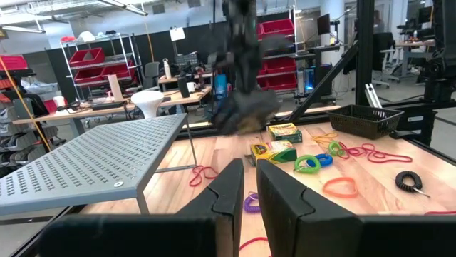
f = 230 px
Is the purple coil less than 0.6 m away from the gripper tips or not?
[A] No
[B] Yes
B
